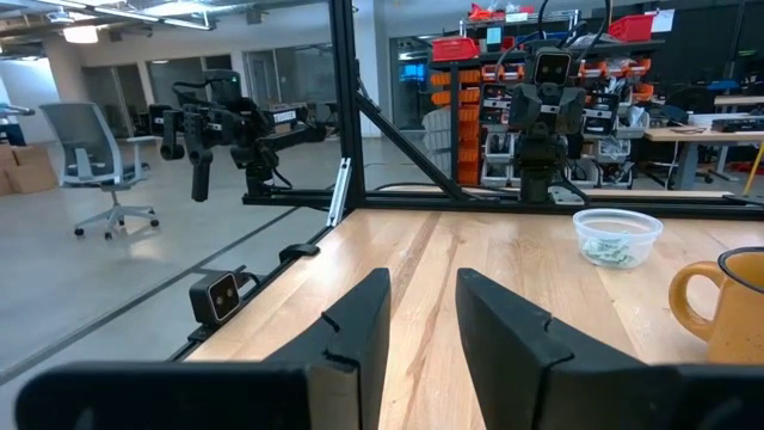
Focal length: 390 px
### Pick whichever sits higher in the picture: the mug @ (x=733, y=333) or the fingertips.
the fingertips

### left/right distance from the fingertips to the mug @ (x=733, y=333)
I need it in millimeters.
right 255 mm

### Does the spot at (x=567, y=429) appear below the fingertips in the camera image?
yes

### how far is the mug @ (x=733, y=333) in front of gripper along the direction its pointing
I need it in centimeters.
15 cm

